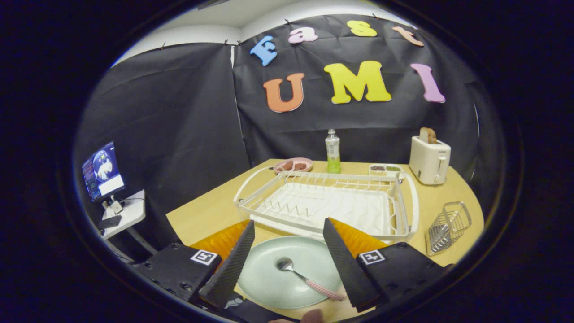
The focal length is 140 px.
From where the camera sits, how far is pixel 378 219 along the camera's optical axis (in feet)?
0.914

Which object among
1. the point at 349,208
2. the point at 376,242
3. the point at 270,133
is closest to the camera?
the point at 376,242

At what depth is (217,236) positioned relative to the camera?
0.094 m

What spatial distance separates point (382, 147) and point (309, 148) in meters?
0.453

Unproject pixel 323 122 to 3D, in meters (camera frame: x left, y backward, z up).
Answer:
(-0.192, -0.800, 0.281)

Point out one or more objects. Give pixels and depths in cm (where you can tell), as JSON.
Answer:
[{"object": "white wire dish rack", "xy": [323, 204]}, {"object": "light wooden table", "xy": [202, 215], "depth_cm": 41.8}, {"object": "pink checked handle", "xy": [323, 290]}, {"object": "round pale green plate", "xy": [269, 282]}]

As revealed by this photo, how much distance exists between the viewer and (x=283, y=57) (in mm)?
712

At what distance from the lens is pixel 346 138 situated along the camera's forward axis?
2.524 feet

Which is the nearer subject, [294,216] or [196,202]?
[294,216]

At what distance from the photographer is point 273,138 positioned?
3.294 ft

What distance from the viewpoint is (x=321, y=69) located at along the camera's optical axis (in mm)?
656

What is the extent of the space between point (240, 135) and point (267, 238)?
1005mm

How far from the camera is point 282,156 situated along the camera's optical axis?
103.7 cm

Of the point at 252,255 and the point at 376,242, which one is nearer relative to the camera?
the point at 376,242

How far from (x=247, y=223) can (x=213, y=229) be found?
1.069 feet

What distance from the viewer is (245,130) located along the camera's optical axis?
110.2cm

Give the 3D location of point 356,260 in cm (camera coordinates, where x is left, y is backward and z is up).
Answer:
(-4.0, -6.2, -6.8)

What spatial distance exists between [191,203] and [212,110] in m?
0.741
